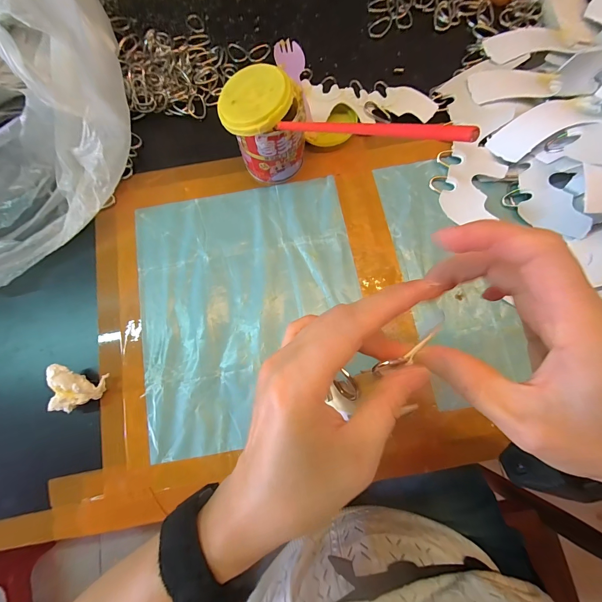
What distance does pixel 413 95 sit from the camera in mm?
339

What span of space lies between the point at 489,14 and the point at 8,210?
0.570 m

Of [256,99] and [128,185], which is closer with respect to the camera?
[256,99]

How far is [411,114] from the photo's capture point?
1.100 feet

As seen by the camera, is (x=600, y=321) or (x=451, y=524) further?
(x=451, y=524)

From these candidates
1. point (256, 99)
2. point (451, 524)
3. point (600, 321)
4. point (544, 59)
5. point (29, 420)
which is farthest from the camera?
point (451, 524)

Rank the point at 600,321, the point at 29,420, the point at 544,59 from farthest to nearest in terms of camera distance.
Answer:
the point at 544,59
the point at 29,420
the point at 600,321

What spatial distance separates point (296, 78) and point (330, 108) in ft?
0.156

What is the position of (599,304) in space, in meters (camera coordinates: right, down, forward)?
(0.117, 0.001, 0.124)

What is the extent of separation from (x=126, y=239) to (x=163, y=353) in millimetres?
126

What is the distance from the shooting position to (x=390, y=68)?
35.9 cm

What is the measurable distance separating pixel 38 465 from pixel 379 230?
0.388m

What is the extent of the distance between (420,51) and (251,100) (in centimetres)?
24.1

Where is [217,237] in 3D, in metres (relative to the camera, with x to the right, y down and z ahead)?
(-0.085, -0.065, 0.319)

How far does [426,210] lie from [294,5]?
30.7 cm

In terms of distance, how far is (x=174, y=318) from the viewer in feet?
0.994

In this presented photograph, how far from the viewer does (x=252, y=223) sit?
32.1 centimetres

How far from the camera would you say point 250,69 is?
0.268 meters

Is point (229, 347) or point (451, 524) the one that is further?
point (451, 524)

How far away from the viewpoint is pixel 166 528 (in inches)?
6.57

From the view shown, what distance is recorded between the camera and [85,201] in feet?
0.979

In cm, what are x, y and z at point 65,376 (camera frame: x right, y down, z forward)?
(-20.4, 6.5, 27.2)

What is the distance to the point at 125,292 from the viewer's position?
31.1cm
